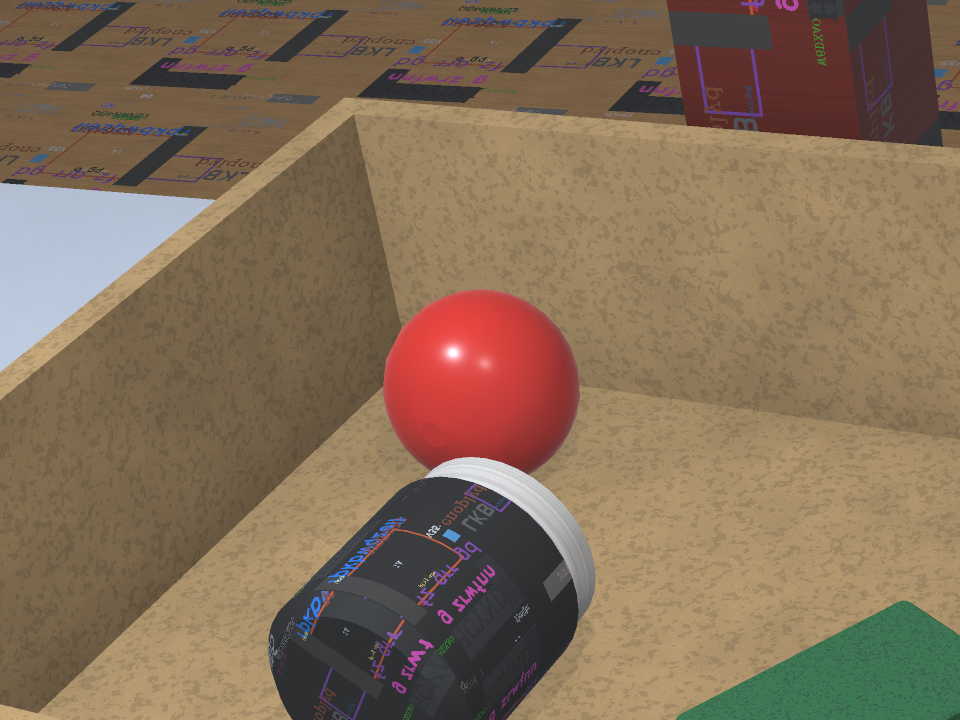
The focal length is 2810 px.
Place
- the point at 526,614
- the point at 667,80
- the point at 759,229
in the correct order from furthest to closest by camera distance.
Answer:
the point at 667,80, the point at 759,229, the point at 526,614

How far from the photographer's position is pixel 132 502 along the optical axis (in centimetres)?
105.0

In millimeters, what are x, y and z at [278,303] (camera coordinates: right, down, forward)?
(-80, -22, 1113)

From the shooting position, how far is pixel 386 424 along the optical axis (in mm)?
1154

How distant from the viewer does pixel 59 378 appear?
1.006 meters

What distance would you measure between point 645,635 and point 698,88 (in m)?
0.220

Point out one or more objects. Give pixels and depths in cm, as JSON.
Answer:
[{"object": "jar", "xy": [438, 603], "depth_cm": 90.4}]

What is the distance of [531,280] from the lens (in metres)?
1.137

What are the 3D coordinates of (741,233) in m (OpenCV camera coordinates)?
(0.099, -0.048, 1.069)

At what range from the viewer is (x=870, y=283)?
1049 mm

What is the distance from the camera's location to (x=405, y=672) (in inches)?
35.34

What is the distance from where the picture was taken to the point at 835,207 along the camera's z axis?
1.040 meters

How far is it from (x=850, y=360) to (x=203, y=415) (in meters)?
0.249

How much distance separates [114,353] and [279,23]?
249.6 cm

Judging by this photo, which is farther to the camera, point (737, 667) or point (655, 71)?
point (655, 71)

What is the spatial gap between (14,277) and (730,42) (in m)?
0.438

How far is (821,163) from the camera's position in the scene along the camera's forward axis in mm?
1033
